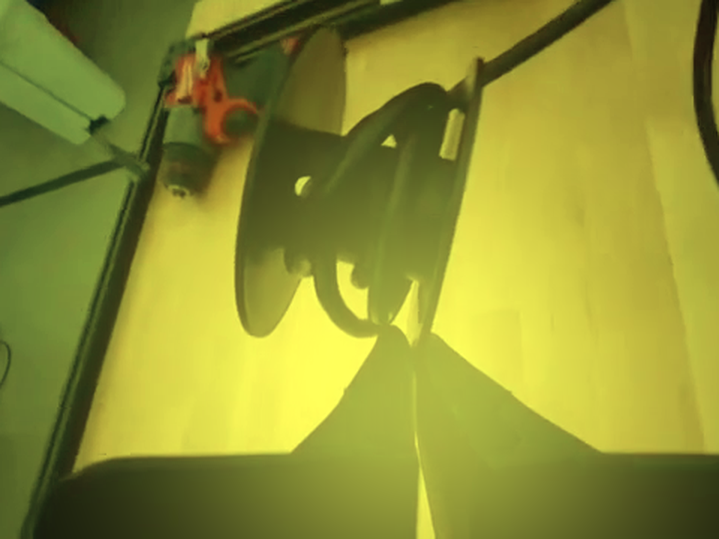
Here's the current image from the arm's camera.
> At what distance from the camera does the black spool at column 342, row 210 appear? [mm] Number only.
111
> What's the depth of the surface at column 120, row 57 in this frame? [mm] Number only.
2517
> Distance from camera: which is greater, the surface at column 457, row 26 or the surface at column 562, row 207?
surface at column 457, row 26
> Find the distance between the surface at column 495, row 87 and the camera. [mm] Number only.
378
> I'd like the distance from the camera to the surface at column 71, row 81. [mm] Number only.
2122
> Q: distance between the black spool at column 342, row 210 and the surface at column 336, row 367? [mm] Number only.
248
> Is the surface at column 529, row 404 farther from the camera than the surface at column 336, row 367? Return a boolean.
false
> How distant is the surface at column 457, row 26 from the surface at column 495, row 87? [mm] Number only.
87
